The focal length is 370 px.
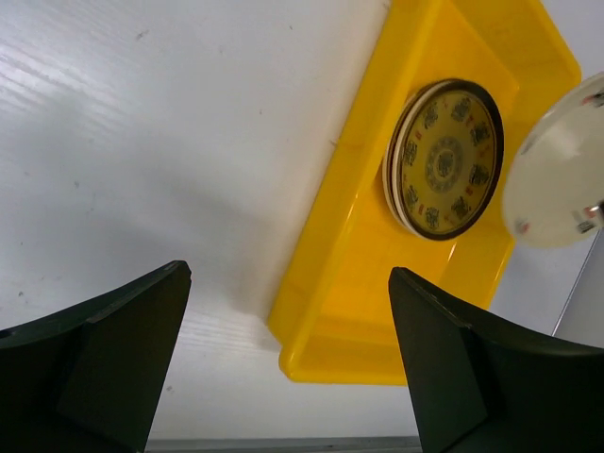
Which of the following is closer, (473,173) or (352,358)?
(352,358)

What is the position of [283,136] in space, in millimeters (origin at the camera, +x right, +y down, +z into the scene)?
(-14, -73, 288)

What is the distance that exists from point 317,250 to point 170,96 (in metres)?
0.147

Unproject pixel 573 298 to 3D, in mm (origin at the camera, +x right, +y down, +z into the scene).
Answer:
(530, 134, 717)

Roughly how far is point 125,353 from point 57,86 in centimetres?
17.8

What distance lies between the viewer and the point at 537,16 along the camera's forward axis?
32.8 cm

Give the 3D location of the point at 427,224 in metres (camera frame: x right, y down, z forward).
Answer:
(0.123, -0.006, 0.362)

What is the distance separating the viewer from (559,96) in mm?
400

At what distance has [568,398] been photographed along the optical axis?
0.052 metres

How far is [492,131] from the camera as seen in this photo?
37.5 cm

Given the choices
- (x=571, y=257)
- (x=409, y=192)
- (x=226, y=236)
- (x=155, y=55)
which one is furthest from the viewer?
(x=571, y=257)

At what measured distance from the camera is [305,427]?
15.25 inches

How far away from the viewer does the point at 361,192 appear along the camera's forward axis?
10.40 inches

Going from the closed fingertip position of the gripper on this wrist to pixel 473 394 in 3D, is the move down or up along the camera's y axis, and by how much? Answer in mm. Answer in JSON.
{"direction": "down", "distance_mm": 18}

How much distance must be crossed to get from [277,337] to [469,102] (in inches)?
10.99

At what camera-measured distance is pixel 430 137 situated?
34.2 cm

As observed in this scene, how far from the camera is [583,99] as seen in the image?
26.8cm

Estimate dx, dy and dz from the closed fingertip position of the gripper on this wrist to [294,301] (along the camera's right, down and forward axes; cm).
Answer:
(0.1, 3.9, 13.8)

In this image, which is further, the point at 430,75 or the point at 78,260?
the point at 430,75

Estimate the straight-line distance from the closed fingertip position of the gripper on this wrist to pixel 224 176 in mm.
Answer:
142

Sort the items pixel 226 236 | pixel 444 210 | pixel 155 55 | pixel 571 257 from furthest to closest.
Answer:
pixel 571 257 > pixel 444 210 > pixel 226 236 > pixel 155 55

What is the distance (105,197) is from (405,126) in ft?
0.766

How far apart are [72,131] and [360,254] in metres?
0.255

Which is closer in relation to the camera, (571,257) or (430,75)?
(430,75)

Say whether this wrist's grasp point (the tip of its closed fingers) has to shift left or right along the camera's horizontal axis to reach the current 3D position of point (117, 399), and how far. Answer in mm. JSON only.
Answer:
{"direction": "left", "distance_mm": 42}

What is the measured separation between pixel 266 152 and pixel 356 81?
102mm

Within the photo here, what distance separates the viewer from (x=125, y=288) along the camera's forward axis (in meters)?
0.112
